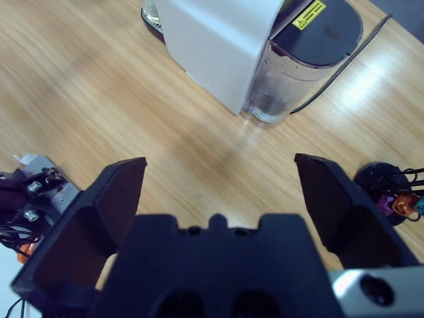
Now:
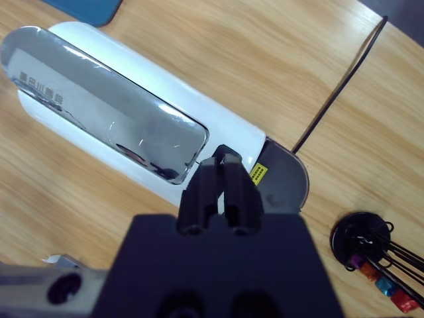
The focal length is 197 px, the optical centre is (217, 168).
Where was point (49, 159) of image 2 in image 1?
[71, 56]
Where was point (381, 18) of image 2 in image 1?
[386, 14]
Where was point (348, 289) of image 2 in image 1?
hidden
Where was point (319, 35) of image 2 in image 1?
hidden
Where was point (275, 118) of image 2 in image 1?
hidden
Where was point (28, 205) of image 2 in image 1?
[26, 95]
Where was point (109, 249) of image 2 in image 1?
[102, 158]
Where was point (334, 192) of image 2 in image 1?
[356, 139]
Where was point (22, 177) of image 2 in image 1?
[34, 67]
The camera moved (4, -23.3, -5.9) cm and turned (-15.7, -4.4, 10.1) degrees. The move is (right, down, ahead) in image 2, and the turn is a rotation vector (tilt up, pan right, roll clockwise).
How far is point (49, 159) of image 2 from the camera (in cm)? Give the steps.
In image 1: (71, 56)
Lens distortion: small
Corrected for the turn = (71, 56) rotated by (15.7, 4.4, -10.1) degrees = (43, 13)
Disparity in y = 13 - 159 = -146 px
Pixels from centre = 13 - 168 = -155 px
Depth = (focal length * move down - pixels from centre * move ahead) / disparity = (197 * (-23.3) - (-155) * (-5.9)) / (-146) = (-4590.1 - 914.5) / (-146) = -5504.6 / (-146) = 37.7 cm
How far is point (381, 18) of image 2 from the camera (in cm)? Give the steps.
In image 1: (386, 14)
Lens distortion: too large to triangulate
Depth by eye ~ 33.0 cm
